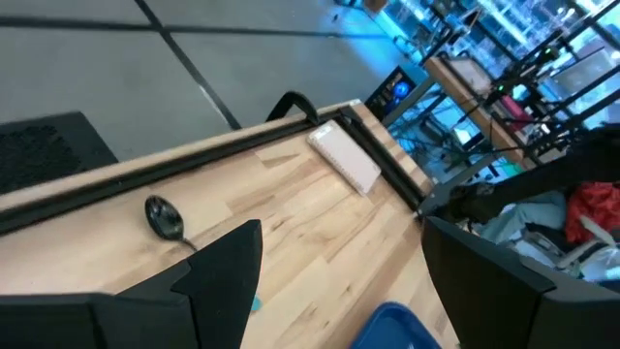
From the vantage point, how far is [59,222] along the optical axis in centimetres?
35.3

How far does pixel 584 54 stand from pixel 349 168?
3255 millimetres

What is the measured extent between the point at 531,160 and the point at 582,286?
2.120 m

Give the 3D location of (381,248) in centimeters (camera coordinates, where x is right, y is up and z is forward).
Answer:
(13.9, -14.3, 63.8)

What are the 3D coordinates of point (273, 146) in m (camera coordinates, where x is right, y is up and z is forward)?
(-0.079, 0.063, 0.633)

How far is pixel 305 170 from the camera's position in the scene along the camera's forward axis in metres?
0.648

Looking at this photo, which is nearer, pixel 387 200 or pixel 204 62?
pixel 387 200

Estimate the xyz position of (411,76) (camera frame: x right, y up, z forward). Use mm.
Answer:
(860, 893, 2740)

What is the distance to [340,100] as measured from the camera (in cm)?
293.2

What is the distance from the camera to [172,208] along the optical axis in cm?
41.7

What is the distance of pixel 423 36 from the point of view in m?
4.476

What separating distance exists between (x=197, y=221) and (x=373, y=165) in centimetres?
46.9

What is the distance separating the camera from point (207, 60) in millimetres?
2146

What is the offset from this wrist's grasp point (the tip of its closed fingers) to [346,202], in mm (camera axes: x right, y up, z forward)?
(60, -31, 551)

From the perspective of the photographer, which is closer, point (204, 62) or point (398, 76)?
point (204, 62)

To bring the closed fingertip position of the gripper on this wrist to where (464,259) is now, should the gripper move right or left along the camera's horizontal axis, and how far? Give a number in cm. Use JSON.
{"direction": "right", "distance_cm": 2.9}

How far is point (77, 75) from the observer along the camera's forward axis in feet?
4.960

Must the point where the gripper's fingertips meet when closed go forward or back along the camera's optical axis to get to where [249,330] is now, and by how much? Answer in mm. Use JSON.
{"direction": "forward", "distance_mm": 295}

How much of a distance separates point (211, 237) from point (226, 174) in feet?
0.394

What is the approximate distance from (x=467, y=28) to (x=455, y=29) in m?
0.148

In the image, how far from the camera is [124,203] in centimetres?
40.5

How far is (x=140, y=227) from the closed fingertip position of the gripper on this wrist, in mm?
375

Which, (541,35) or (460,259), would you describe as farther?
(541,35)

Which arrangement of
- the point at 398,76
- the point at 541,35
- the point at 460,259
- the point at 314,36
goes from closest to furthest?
the point at 460,259 < the point at 398,76 < the point at 314,36 < the point at 541,35

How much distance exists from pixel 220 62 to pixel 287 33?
1168 mm

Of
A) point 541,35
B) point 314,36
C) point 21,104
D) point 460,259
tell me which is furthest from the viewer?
point 541,35

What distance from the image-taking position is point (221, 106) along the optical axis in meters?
1.957
